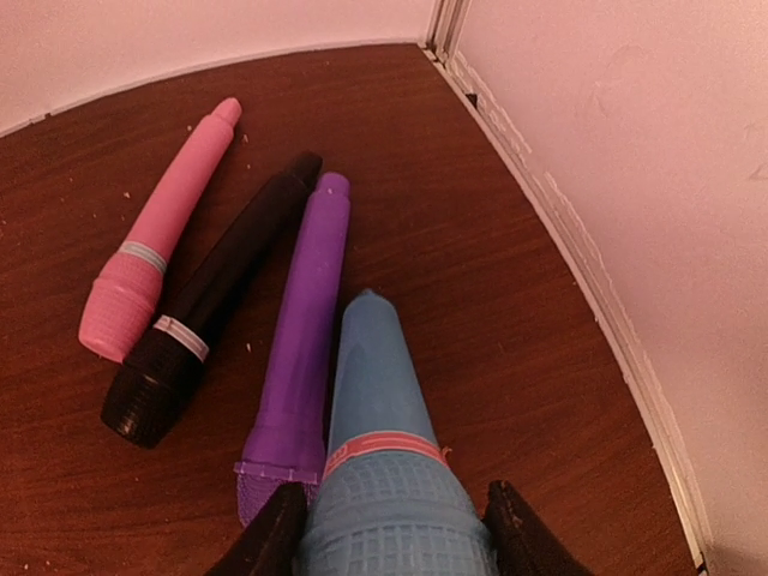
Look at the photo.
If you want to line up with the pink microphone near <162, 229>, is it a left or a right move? Left
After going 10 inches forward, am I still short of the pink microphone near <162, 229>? No
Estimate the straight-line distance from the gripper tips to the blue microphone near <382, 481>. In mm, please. 16 millimeters
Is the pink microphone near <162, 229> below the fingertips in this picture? No
